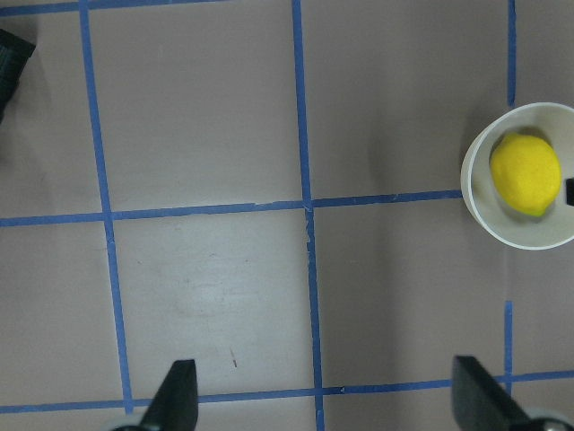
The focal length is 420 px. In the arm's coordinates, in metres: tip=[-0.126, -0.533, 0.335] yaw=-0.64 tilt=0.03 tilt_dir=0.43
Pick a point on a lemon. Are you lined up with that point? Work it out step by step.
Lemon: at (525, 165)
Spot straight below the gripper: (297, 241)
Gap right in the picture: about 0.242 m
Gap up in the picture: about 0.084 m
Picture right, in the arm's axes = (cos(yaw), sin(yaw)) = (cos(-0.64), sin(-0.64)) = (0.802, -0.597)
Picture up, in the arm's axes = (-sin(yaw), cos(yaw)) = (0.597, 0.802)
Move = gap right * picture right + gap up * picture up = 0.242 * (0.802, -0.597) + 0.084 * (0.597, 0.802) = (0.244, -0.077) m
New position = tip + move = (-0.126, -0.533) + (0.244, -0.077) = (0.118, -0.610) m
Distance to move = sqrt(0.244^2 + (-0.077)^2) = 0.256 m
Lined up (within 0.02 m)? 0.256 >= 0.02, so no
